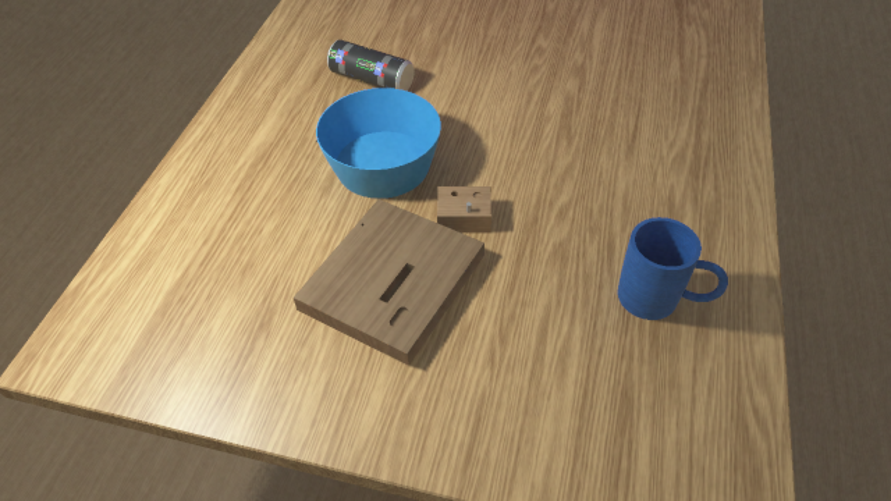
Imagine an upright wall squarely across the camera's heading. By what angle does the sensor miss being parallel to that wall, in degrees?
50
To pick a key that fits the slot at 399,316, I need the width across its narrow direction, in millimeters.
13
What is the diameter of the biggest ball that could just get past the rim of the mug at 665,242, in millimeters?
67
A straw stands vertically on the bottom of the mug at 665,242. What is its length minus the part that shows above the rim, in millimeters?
96
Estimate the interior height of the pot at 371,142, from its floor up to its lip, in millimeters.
66
